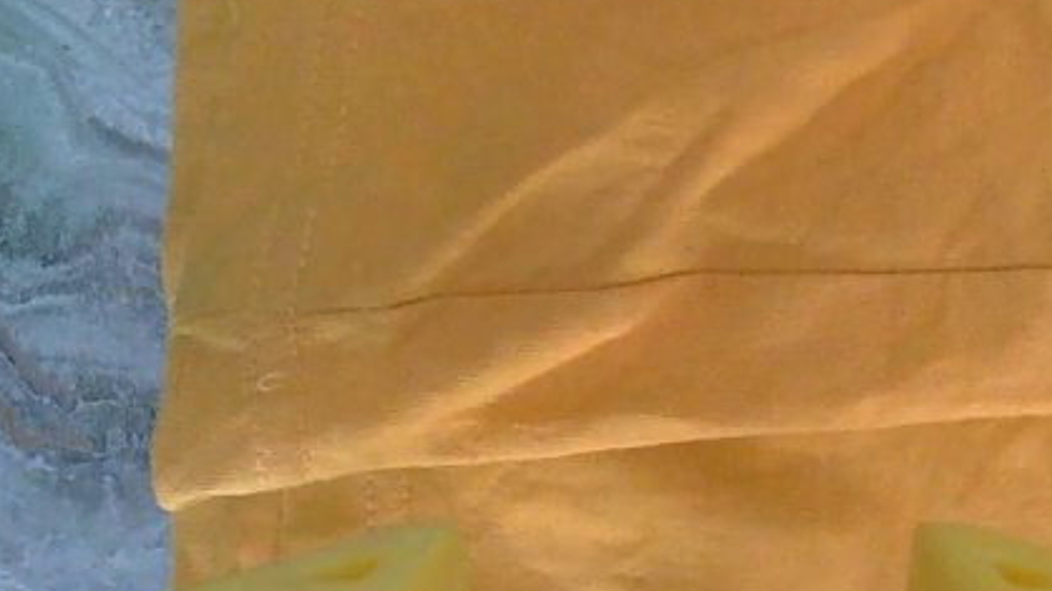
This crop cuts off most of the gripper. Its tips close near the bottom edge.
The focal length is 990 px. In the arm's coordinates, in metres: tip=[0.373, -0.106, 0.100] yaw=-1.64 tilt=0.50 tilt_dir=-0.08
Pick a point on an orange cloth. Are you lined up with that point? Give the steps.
Orange cloth: pixel (796, 99)
Going straight down, the gripper lands at: (682, 450)
Error right in the picture ≈ 0.019 m
Error up in the picture ≈ 0.057 m
Picture right, in the arm's axes = (cos(yaw), sin(yaw)) = (cos(-1.64), sin(-1.64)) = (-0.069, -0.998)
Picture up, in the arm's axes = (-sin(yaw), cos(yaw)) = (0.998, -0.069)
Move = error right × picture right + error up × picture up = 0.019 × (-0.069, -0.998) + 0.057 × (0.998, -0.069) = (0.056, -0.023) m
New position = tip + move = (0.373, -0.106) + (0.056, -0.023) = (0.429, -0.129) m
Length of the move = √(0.056² + (-0.023)²) = 0.061 m
Lined up (within 0.02 m)? 0.061 ≥ 0.02, so no
